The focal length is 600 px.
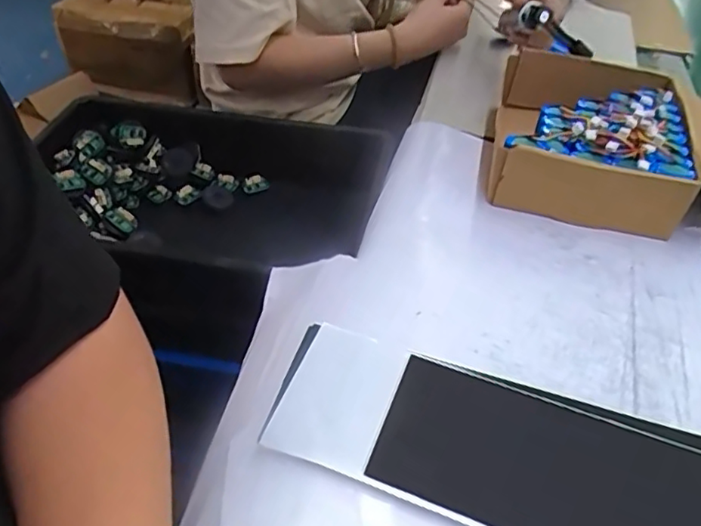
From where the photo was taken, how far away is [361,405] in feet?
1.292

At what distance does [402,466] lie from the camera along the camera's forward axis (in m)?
0.367

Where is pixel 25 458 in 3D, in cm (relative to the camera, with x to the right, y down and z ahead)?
(-17.0, 10.2, 31.2)

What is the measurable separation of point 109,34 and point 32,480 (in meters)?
1.447

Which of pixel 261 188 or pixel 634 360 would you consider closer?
pixel 634 360

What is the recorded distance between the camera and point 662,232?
552 mm

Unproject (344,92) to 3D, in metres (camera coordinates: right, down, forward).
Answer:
(-0.010, -0.274, 0.961)

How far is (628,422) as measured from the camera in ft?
1.328

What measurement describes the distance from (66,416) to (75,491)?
4.1 cm

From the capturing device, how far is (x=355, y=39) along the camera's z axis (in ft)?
2.568

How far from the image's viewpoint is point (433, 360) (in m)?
0.433

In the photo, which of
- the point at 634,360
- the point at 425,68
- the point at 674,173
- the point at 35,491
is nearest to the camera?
the point at 35,491

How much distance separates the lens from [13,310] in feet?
0.967

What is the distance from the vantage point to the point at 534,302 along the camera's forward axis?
19.31 inches

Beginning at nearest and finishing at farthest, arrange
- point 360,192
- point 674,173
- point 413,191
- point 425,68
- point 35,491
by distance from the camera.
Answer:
point 35,491, point 674,173, point 413,191, point 360,192, point 425,68

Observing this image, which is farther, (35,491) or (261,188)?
(261,188)

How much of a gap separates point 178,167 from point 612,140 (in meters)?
0.519

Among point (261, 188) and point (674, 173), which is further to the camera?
point (261, 188)

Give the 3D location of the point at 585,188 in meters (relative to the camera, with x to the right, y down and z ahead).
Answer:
(0.212, -0.067, 0.539)

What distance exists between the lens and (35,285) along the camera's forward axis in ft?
0.986

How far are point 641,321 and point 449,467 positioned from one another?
0.220 metres

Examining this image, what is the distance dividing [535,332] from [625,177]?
16.4 cm

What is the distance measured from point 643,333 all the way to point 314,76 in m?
0.606
